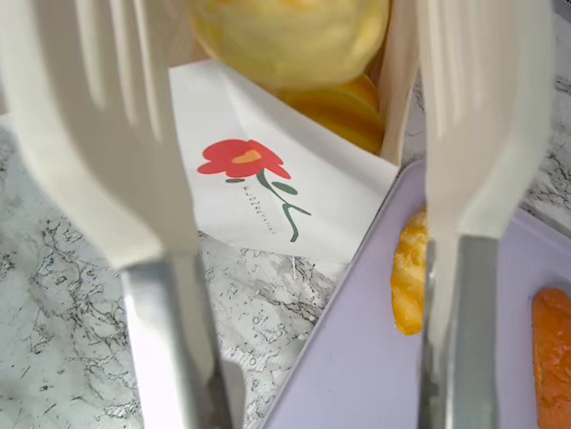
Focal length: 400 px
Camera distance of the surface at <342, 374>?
13.3 in.
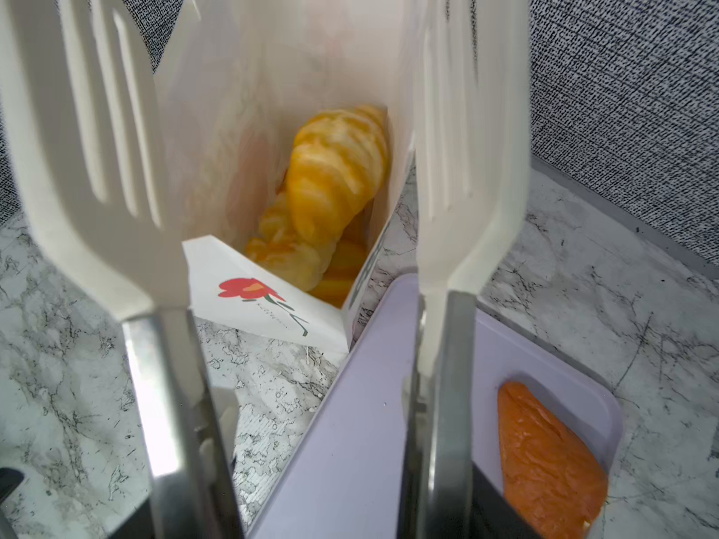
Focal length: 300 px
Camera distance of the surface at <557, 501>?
11.5 in.
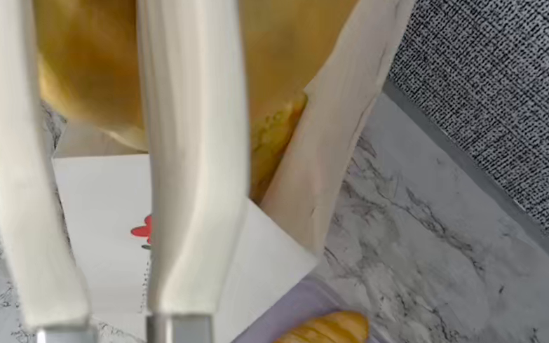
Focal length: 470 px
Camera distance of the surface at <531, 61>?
20.7 in.
